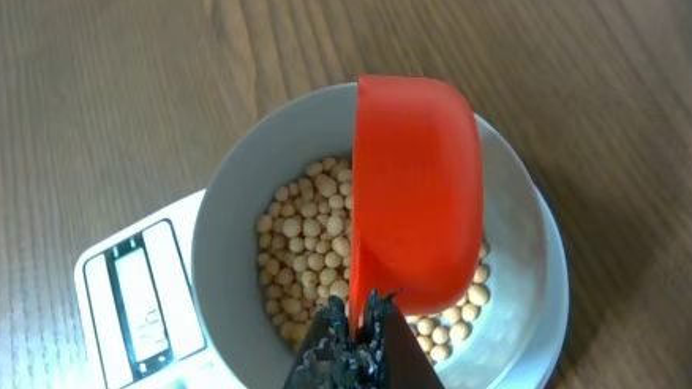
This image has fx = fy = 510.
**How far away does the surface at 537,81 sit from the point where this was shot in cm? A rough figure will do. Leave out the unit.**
27

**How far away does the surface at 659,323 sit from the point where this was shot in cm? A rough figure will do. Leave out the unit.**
23

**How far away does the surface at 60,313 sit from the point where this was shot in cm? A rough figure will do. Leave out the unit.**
27

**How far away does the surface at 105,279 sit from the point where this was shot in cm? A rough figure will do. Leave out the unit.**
26

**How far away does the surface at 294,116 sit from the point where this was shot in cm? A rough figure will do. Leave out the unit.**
20

